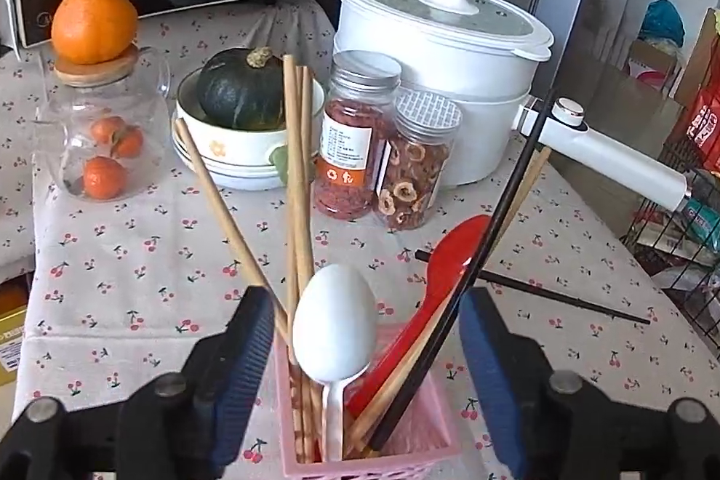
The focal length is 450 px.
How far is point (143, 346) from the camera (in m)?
0.275
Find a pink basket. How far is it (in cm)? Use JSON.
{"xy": [371, 465], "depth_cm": 15.8}
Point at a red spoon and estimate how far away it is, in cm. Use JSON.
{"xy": [444, 267], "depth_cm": 21.0}
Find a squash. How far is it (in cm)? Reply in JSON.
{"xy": [240, 121], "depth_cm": 39.7}
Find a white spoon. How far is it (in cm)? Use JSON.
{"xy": [334, 325], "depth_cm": 15.1}
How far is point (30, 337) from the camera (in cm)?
25.2
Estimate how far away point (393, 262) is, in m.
0.388
